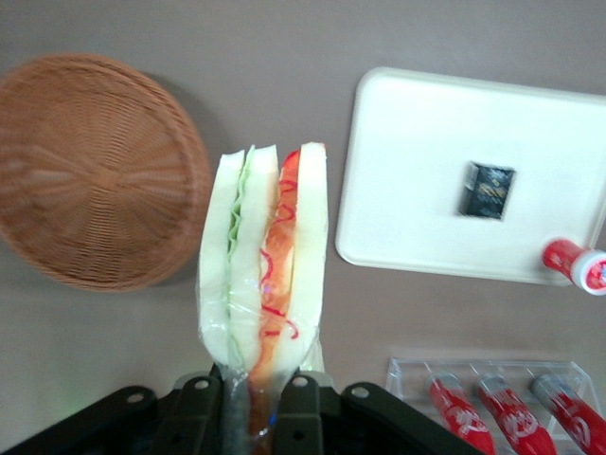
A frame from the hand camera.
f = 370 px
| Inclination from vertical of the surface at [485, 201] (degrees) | 85 |
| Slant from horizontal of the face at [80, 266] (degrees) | 51 |
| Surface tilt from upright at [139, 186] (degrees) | 87 |
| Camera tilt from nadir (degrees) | 16 |
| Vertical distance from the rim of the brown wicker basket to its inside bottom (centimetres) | 4 |
